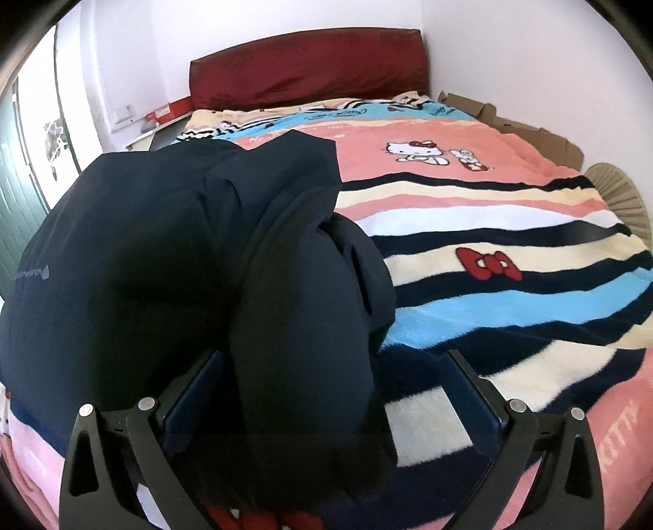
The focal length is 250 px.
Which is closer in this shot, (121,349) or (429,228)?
(121,349)

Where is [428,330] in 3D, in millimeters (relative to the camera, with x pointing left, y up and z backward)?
(-72, -39, -177)

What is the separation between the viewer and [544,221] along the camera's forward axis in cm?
27.1

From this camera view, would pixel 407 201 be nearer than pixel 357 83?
Yes

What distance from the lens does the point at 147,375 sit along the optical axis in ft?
0.301

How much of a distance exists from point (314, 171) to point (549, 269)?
28.6 centimetres

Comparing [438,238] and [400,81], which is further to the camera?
[400,81]

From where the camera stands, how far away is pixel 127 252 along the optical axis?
0.336ft

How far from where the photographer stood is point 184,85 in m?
1.093

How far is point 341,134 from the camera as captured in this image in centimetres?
68.3

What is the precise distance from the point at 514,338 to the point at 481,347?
2.8 centimetres

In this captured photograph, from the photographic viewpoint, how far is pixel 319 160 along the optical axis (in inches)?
7.18

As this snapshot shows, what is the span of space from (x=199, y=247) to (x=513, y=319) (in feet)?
0.760

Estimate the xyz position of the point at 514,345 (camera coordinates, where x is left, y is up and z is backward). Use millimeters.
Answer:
(-130, -47, -140)

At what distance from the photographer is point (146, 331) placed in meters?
0.098

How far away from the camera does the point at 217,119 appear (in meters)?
1.116

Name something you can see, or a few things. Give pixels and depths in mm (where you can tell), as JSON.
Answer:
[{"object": "dark red headboard", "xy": [306, 60]}, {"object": "garment", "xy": [163, 244], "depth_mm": 115}]

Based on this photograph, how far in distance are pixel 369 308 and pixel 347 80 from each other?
4.949 ft
